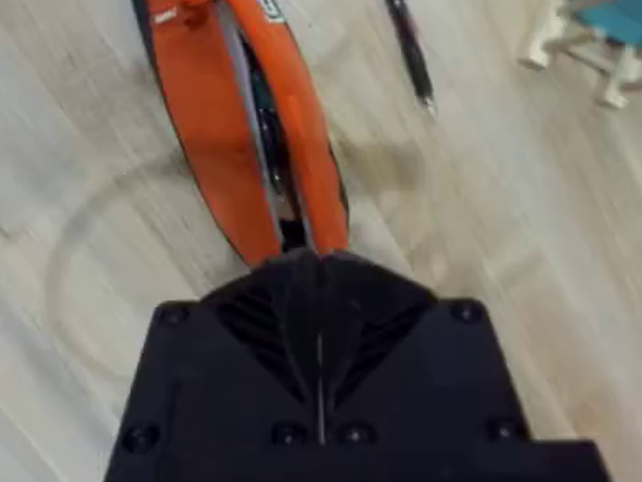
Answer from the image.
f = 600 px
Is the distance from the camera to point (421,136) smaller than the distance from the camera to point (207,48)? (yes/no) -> no
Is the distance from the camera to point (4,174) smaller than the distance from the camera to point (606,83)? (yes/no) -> yes
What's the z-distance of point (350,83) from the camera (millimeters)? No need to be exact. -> 404 millimeters
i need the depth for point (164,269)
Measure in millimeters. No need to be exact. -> 401 millimeters
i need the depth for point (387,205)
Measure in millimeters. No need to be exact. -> 423 millimeters
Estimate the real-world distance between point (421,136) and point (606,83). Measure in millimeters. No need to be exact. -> 141 millimeters
